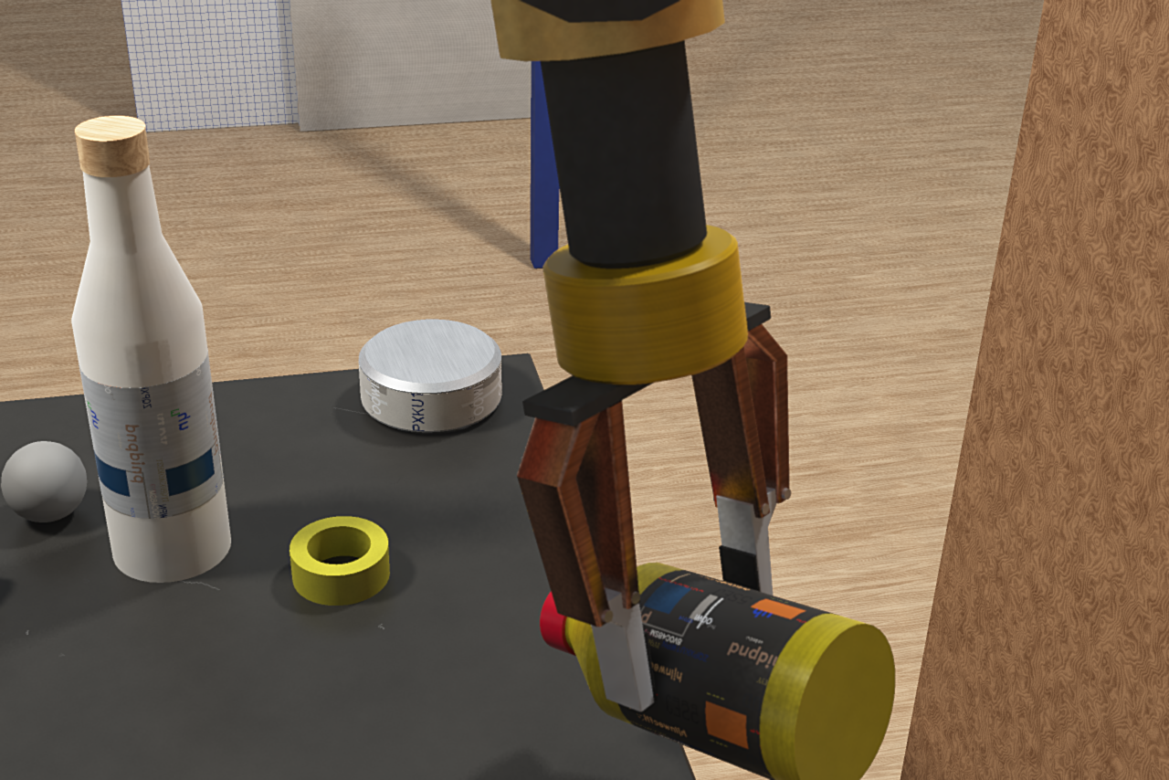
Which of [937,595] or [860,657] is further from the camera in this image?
[937,595]

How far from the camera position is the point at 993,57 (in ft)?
12.755

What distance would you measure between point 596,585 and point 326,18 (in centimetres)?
287.3

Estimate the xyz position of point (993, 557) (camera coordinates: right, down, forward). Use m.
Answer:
(0.292, 0.120, 1.069)

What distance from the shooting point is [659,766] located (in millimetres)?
656

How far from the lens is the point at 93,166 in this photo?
0.656 m

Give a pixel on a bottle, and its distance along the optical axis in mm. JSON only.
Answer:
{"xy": [750, 676], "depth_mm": 539}

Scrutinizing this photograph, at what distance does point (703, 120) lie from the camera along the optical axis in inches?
135.96

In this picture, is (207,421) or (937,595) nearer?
(207,421)

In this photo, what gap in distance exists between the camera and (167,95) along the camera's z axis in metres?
3.271

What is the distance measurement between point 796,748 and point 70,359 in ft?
7.046

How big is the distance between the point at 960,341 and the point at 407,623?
2.001 metres

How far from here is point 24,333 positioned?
2528 millimetres

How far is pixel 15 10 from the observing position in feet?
13.213

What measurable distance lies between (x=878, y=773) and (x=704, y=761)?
0.198 meters

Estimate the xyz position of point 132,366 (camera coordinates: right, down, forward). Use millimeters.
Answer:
(-208, -11, 691)

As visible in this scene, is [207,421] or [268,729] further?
[207,421]

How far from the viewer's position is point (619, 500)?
1.738 feet
